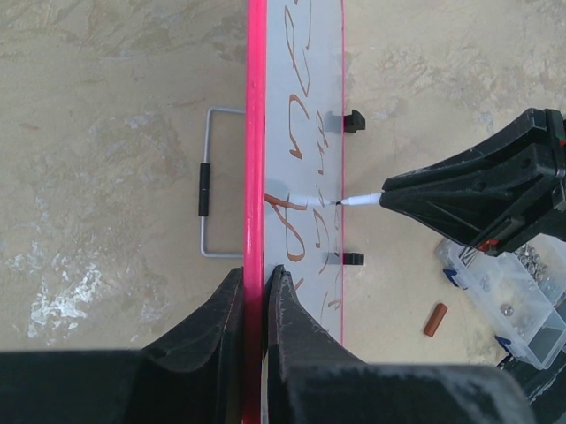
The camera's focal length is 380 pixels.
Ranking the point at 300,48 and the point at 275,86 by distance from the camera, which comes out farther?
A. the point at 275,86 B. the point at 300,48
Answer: B.
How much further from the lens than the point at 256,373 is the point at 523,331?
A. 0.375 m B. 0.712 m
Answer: A.
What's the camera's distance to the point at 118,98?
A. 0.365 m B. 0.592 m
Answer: A.
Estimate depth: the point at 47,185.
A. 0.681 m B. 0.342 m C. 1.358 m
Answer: B.
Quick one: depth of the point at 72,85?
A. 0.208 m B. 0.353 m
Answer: B.
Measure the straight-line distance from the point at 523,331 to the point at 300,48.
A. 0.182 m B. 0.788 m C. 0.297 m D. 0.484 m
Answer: D.
